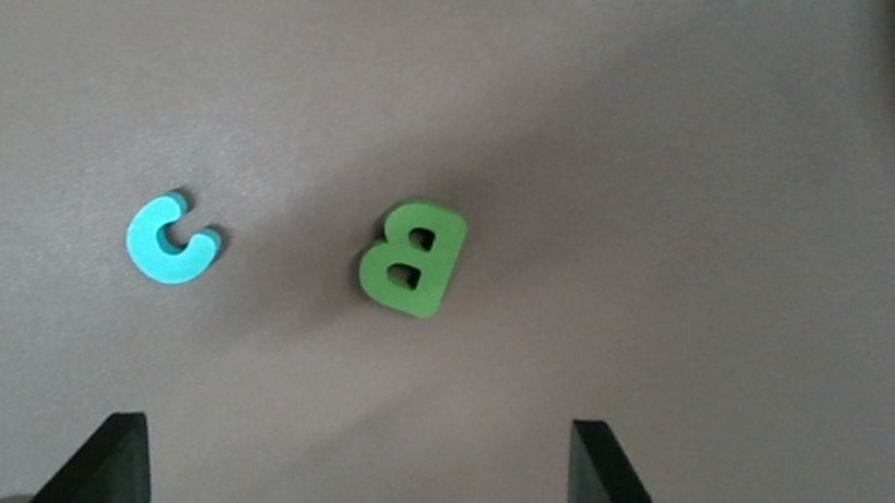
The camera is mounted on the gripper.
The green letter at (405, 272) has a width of 2.3 centimeters.
